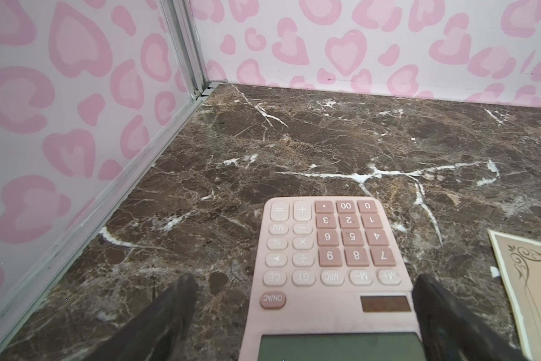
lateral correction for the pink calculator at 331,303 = Right by 2 cm
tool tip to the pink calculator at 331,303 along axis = 4 cm
